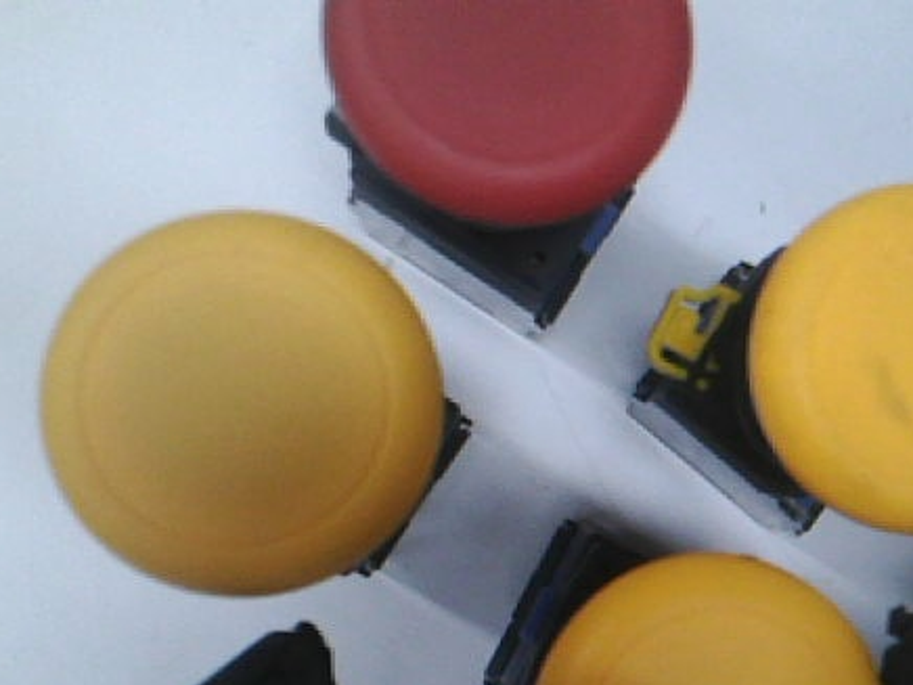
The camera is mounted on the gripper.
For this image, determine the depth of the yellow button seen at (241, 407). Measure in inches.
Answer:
3.9
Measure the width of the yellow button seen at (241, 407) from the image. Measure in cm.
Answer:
3.8
